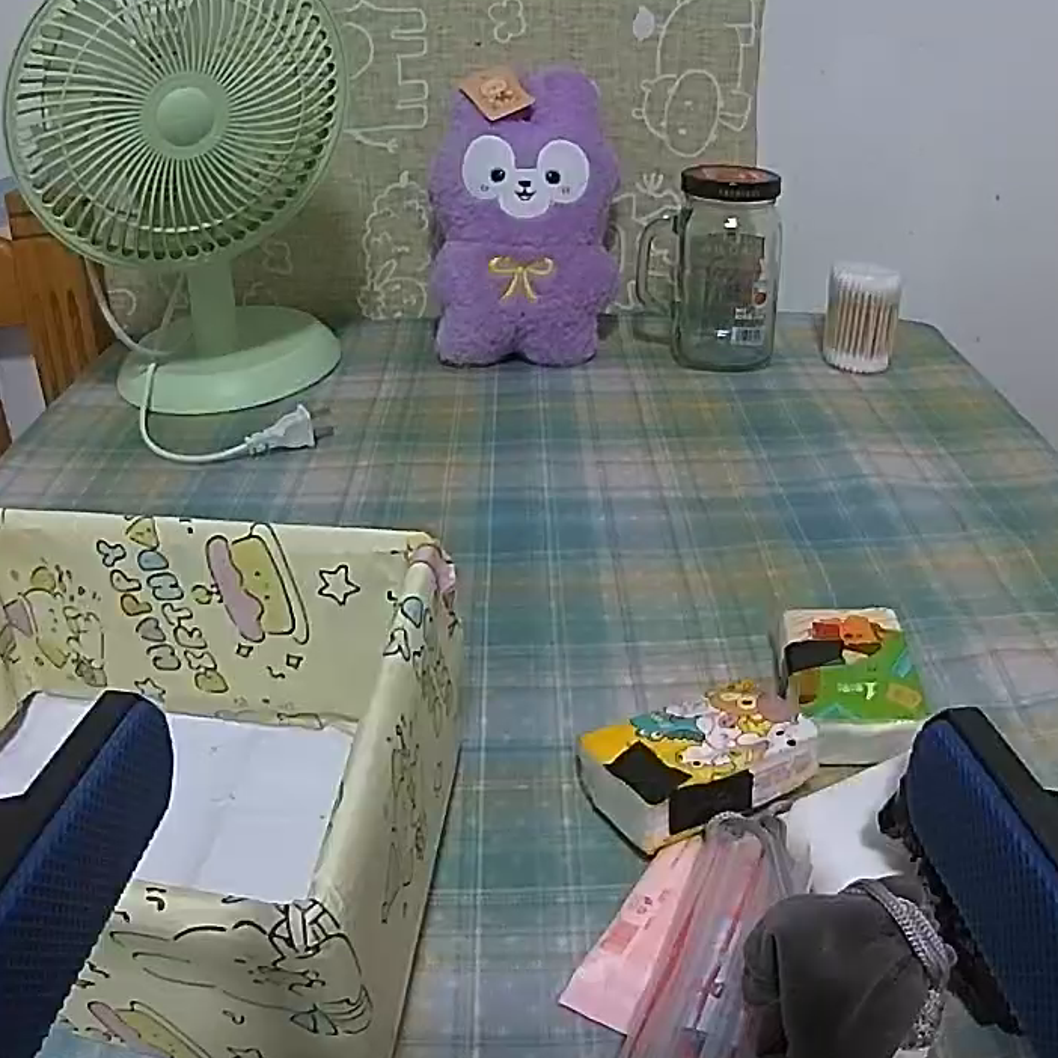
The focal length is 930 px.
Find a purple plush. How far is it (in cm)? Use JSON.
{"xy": [525, 237], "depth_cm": 64.2}
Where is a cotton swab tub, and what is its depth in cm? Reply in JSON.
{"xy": [862, 323], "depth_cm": 64.9}
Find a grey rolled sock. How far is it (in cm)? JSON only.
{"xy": [843, 984], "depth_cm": 19.3}
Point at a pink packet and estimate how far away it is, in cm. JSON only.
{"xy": [654, 923], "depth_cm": 25.7}
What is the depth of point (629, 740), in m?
0.31
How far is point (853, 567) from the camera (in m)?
0.44
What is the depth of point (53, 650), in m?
0.33
